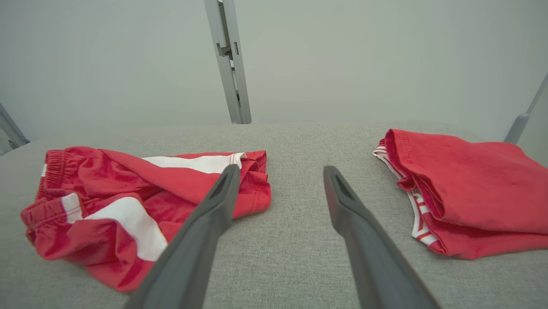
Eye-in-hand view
<question>From the camera, how far is the spot at pixel [366, 53]?</question>
<answer>62.3 centimetres</answer>
<question>Which has more distance from the camera: the spot at pixel [326, 91] or the spot at pixel [175, 222]?</question>
<answer>the spot at pixel [326, 91]</answer>
<question>Hey, which is nearer the camera, the spot at pixel [352, 138] or the spot at pixel [259, 70]?</question>
<answer>the spot at pixel [352, 138]</answer>
<question>Estimate the true distance between the spot at pixel [366, 53] and the spot at pixel [259, 70].</question>
<answer>32.9 centimetres</answer>
<question>Estimate how far the spot at pixel [326, 91] lies from the spot at pixel [352, 138] in the physical scene.</question>
<answer>37.8 centimetres</answer>
<question>Find the depth of the spot at pixel [386, 37].</question>
<answer>59.6 centimetres</answer>
